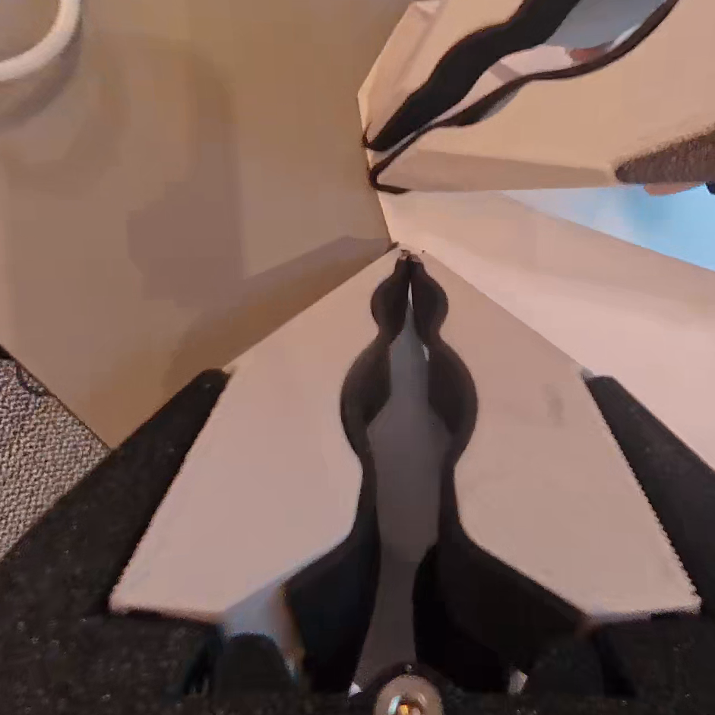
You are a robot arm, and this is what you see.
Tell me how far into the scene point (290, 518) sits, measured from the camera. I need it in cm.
roughly 7.6 cm
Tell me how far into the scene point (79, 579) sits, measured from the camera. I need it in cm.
roughly 7.2 cm
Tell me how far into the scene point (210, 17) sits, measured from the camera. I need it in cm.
roughly 14.8 cm
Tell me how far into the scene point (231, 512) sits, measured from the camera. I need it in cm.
roughly 7.7 cm
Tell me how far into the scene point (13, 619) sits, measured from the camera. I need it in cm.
roughly 6.8 cm
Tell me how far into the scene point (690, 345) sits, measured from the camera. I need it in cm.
roughly 15.2 cm
